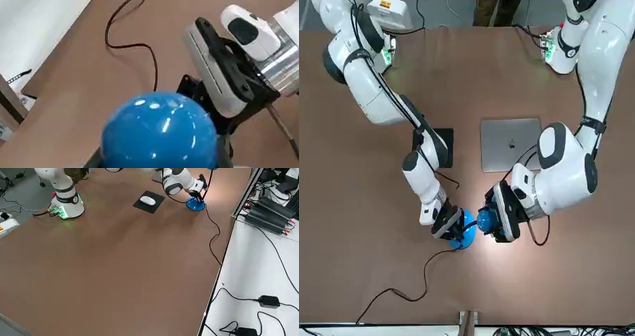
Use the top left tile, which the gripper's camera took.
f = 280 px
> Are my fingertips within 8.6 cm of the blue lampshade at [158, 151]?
yep
